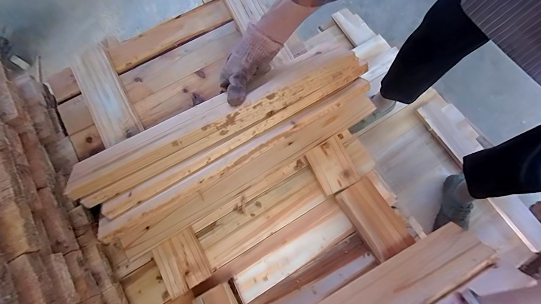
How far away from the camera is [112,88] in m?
0.512

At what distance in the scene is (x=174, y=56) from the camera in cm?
55.3

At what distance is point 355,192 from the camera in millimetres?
464

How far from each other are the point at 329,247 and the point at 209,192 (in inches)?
8.95

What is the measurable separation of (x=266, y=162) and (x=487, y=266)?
1.174ft

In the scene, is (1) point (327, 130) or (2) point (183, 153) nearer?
(2) point (183, 153)

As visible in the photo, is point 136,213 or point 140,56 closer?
point 136,213

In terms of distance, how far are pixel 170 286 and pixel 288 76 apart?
0.394 metres

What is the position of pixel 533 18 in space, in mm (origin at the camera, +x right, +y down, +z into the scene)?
(414, -210, 411)

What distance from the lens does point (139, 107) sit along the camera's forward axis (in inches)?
20.66

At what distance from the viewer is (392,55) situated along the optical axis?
99.0 centimetres

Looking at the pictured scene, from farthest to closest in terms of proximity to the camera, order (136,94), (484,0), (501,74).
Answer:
(501,74) → (136,94) → (484,0)

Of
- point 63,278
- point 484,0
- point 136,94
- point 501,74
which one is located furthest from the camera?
point 501,74

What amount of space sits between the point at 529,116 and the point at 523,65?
1.751 metres

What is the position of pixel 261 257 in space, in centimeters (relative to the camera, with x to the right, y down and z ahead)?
(-1.5, 18.2, 45.0)

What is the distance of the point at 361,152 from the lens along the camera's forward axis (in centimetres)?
50.5

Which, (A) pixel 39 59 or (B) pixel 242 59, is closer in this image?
(B) pixel 242 59

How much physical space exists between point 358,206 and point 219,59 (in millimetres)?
401

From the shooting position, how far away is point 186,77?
0.540 meters

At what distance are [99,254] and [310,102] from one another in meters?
0.428

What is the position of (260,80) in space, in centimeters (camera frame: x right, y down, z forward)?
(-1.6, -12.4, 44.9)

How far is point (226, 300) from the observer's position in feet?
1.345

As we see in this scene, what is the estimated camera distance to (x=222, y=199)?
0.437 metres
